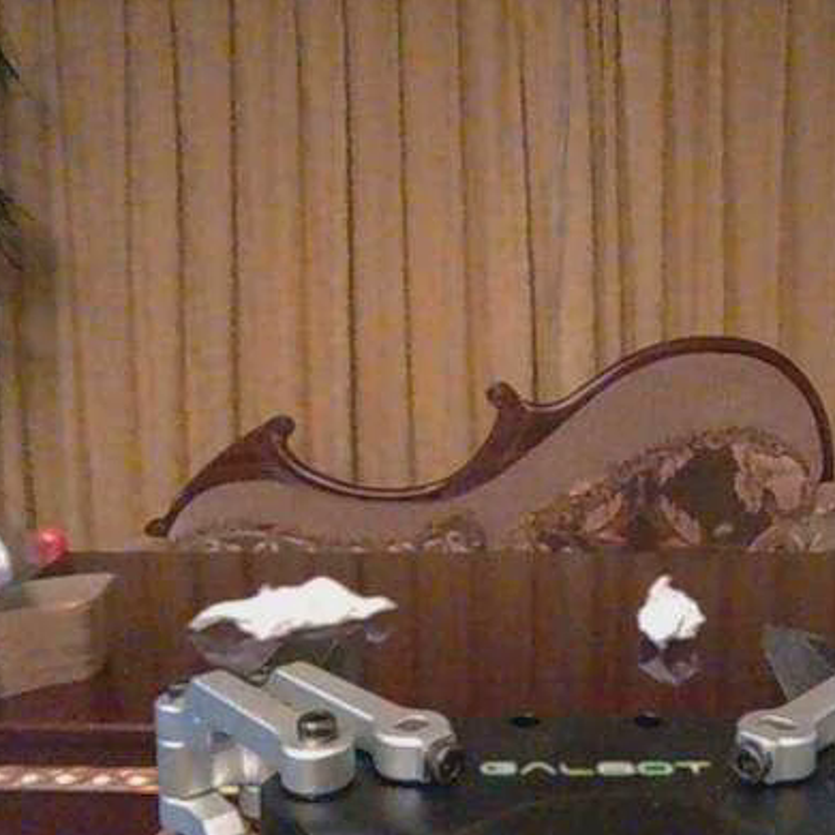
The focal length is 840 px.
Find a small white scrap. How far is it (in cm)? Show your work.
Location: (275, 613)
Endpoints: (191, 629), (357, 594)
Apparent size = sqrt((357 - 191)**2 + (629 - 594)**2) = 170 px
Real size ~ 12.8 cm
Depth = focal length * real size / apparent size = 840 * 12.8 / 170 = 63.2 cm
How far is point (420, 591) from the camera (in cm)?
75.4
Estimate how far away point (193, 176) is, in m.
2.561
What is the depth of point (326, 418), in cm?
262.5
